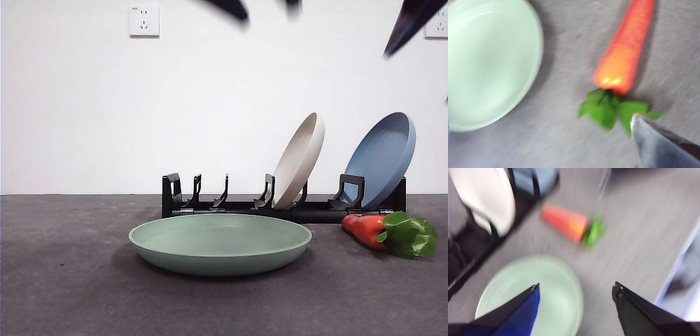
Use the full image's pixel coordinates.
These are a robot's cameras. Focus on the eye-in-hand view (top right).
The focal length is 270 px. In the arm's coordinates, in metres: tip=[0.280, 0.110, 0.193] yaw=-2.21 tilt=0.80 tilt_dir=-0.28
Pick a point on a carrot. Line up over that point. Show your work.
Carrot: pixel (626, 44)
Where the gripper would land: (596, 150)
Offset right in the image ≈ 0.043 m
Offset up in the image ≈ 0.106 m
Image right, in the arm's axes = (cos(yaw), sin(yaw)) = (cos(-2.21), sin(-2.21)) = (-0.597, -0.803)
Image up, in the arm's axes = (-sin(yaw), cos(yaw)) = (0.803, -0.597)
Move = offset right * image right + offset up * image up = 0.043 * (-0.597, -0.803) + 0.106 * (0.803, -0.597) = (0.059, -0.098) m
Target = tip + move = (0.280, 0.110) + (0.059, -0.098) = (0.339, 0.012) m
Distance to move = sqrt(0.059^2 + (-0.098)^2) = 0.114 m
Lined up already (within 0.02 m)? 0.114 >= 0.02, so no
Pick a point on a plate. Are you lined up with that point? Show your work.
Plate: pixel (478, 56)
Where the gripper would land: (596, 150)
Offset right in the image ≈ -0.161 m
Offset up in the image ≈ 0.133 m
Image right, in the arm's axes = (cos(yaw), sin(yaw)) = (cos(-2.21), sin(-2.21)) = (-0.597, -0.803)
Image up, in the arm's axes = (-sin(yaw), cos(yaw)) = (0.803, -0.597)
Move = offset right * image right + offset up * image up = -0.161 * (-0.597, -0.803) + 0.133 * (0.803, -0.597) = (0.203, 0.050) m
Target = tip + move = (0.280, 0.110) + (0.203, 0.050) = (0.483, 0.160) m
Distance to move = sqrt(0.203^2 + 0.050^2) = 0.209 m
Lined up (within 0.02 m)? 0.209 >= 0.02, so no
